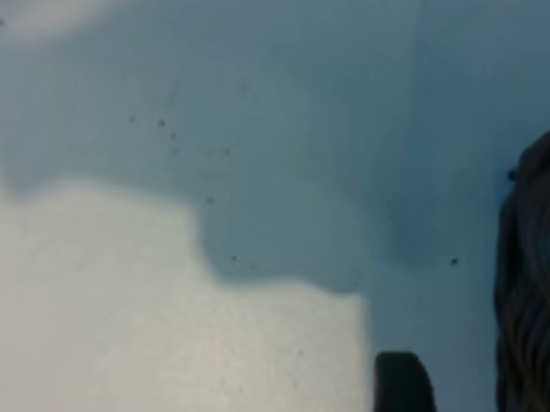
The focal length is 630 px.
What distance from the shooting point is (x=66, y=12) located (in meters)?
0.120

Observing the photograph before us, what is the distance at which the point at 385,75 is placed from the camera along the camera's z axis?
0.402ft

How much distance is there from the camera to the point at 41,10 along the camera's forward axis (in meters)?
0.120

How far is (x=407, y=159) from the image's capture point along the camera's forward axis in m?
0.126
